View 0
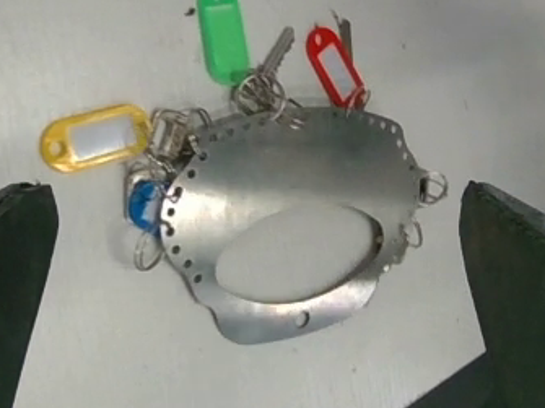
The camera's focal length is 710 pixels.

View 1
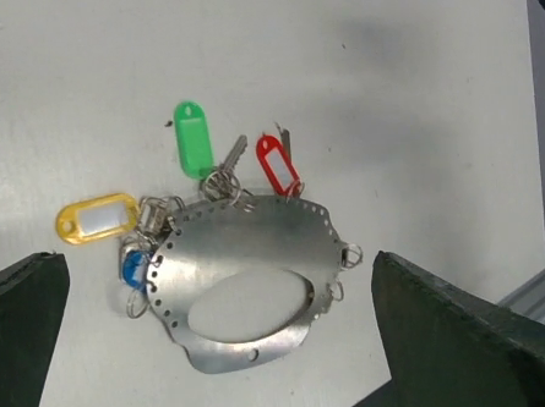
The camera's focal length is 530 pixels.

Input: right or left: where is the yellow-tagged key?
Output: Left
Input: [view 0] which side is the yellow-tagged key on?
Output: Left
